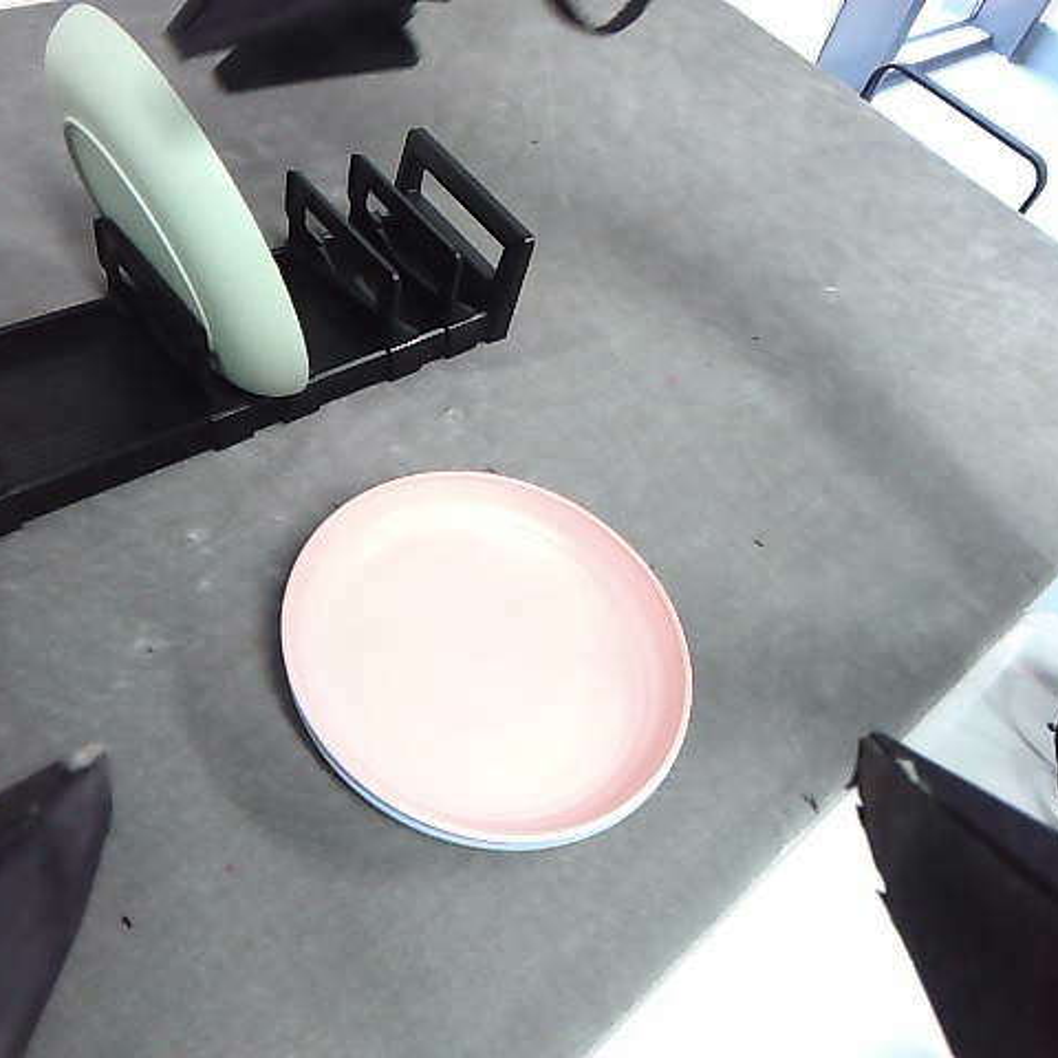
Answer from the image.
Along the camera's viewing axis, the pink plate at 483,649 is 50.7 cm out.
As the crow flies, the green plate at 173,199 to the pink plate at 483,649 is 25.2 cm.
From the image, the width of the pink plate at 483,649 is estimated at 20.1 cm.
